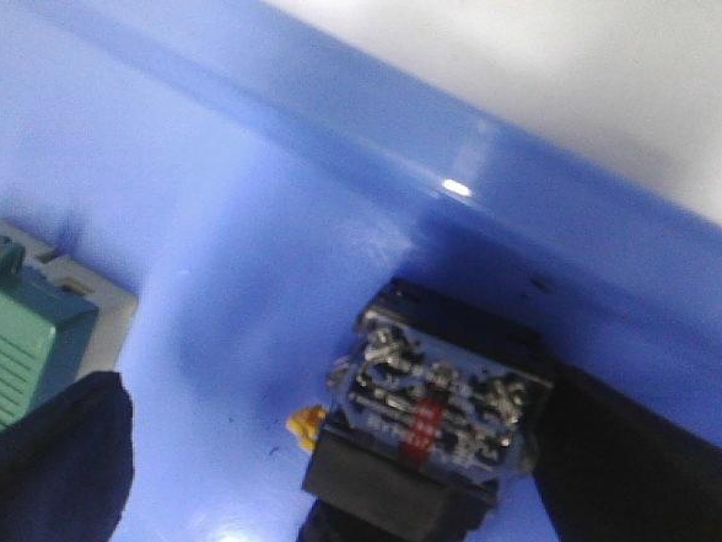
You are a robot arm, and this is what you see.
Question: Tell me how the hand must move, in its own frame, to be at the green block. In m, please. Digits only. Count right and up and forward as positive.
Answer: -0.054, 0.024, -0.002

